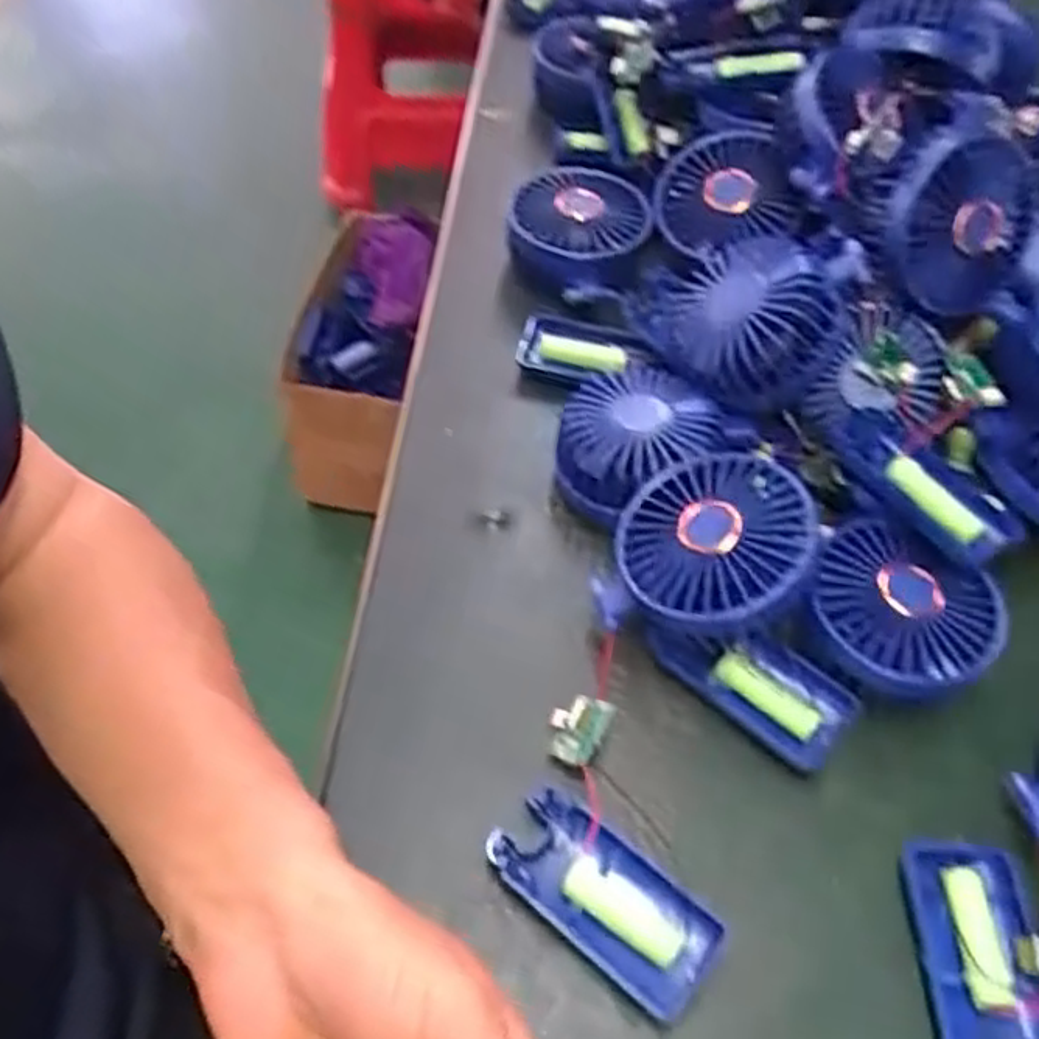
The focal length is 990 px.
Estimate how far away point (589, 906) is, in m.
0.388
